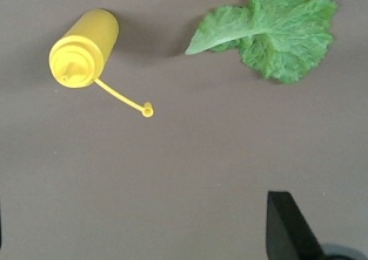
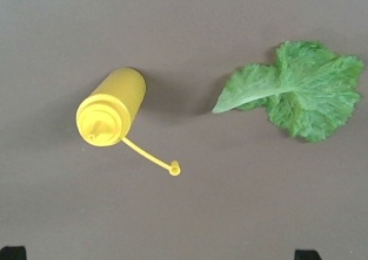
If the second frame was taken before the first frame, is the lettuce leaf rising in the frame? Yes
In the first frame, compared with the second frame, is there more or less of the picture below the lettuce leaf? More
